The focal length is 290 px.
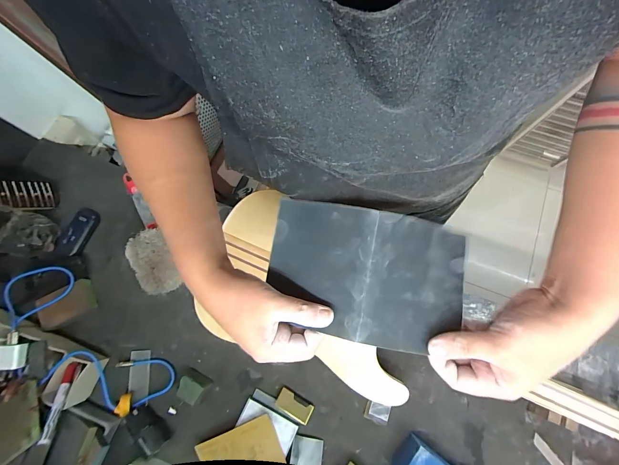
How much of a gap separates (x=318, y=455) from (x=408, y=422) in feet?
0.59

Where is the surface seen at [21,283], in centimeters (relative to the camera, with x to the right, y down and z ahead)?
(-59.2, 10.5, 60.3)

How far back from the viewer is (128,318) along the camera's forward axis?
62.5 cm

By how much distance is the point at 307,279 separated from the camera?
330 mm

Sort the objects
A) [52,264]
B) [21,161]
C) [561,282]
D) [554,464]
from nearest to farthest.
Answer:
[561,282], [554,464], [52,264], [21,161]

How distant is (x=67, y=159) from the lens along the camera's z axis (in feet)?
2.40

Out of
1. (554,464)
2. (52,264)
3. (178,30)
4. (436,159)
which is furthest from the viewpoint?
(52,264)

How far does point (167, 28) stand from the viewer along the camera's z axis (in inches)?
7.45

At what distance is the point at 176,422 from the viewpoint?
0.56m

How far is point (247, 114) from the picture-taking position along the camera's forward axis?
23.3cm

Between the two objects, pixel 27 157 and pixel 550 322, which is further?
pixel 27 157

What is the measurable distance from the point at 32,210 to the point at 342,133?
751 mm

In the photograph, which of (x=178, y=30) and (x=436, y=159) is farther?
(x=436, y=159)

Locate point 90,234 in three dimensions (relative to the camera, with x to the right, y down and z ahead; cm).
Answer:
(-49.1, 0.5, 65.8)

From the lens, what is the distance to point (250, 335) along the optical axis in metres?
0.29

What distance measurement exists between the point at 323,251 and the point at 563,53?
241 mm

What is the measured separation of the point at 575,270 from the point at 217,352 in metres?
0.59

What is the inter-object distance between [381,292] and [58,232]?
0.72 metres

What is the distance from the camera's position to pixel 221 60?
197mm

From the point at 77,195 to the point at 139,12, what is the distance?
0.70m

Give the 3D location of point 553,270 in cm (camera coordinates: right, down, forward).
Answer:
(24.4, 3.8, 29.3)

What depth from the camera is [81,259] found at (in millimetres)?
645

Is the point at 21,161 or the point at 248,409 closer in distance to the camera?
the point at 248,409
